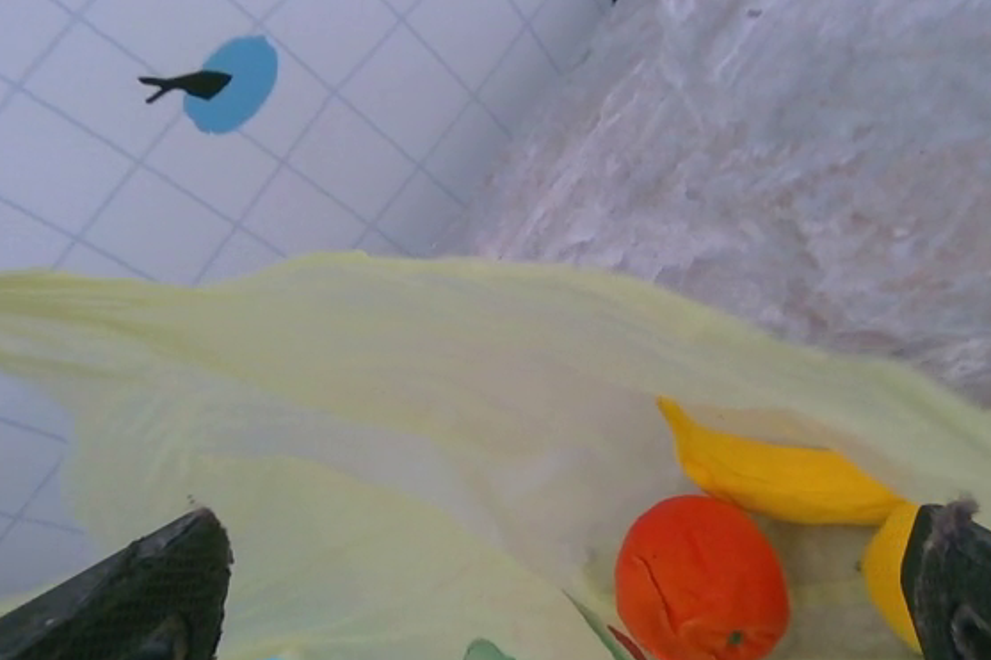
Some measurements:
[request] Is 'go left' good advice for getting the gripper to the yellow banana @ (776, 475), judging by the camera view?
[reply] no
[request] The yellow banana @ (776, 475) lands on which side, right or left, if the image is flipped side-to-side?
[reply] left
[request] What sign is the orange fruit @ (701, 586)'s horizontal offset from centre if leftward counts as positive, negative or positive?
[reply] negative
